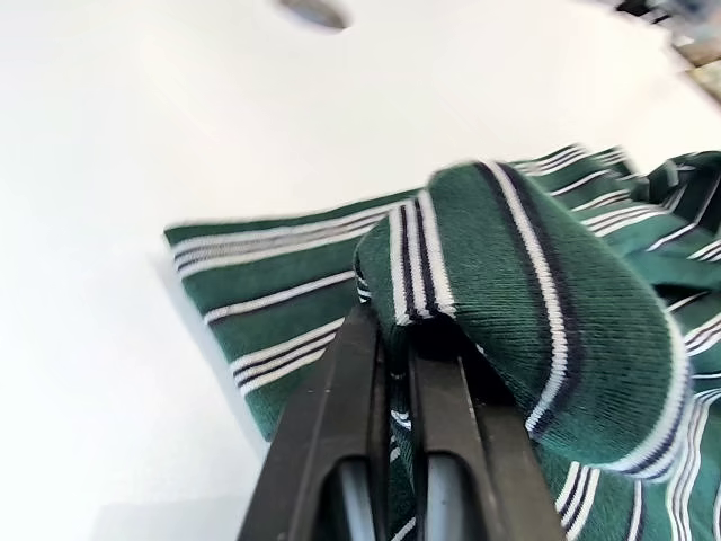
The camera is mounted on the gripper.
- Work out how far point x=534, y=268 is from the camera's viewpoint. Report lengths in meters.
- About 0.069 m
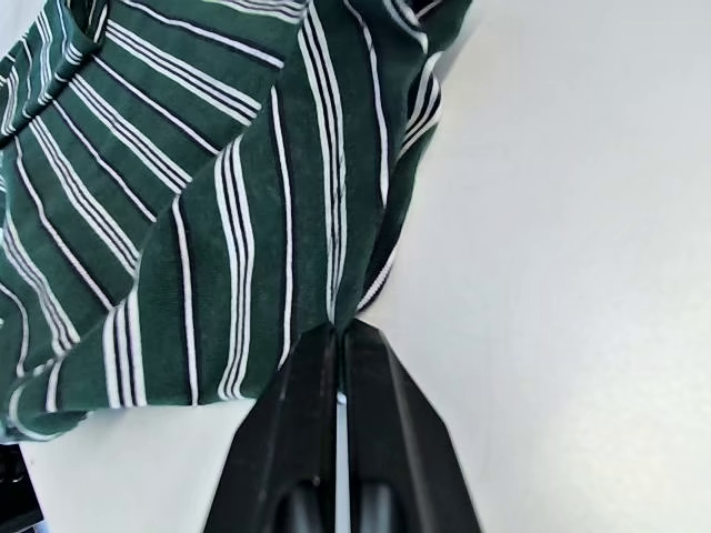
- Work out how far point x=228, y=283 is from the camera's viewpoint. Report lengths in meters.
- About 0.129 m
